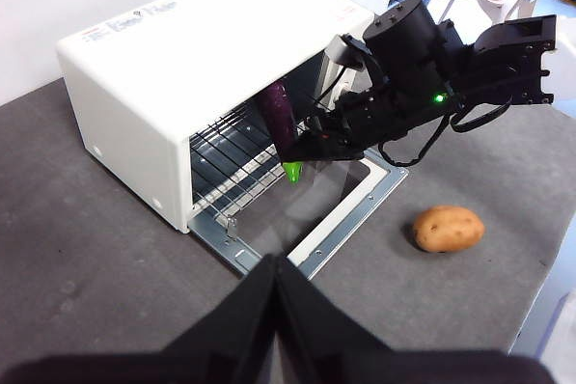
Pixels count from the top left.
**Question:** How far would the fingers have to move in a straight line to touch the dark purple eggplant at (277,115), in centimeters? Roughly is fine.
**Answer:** 44

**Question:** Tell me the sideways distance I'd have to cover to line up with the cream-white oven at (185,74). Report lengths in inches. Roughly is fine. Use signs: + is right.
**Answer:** -4

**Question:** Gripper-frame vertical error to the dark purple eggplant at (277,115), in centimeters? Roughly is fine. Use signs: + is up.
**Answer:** -5

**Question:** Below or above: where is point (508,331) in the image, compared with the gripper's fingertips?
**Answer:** below

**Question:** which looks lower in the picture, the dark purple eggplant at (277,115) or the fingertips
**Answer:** the fingertips

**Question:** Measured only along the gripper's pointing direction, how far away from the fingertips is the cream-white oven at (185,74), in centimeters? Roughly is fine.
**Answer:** 38

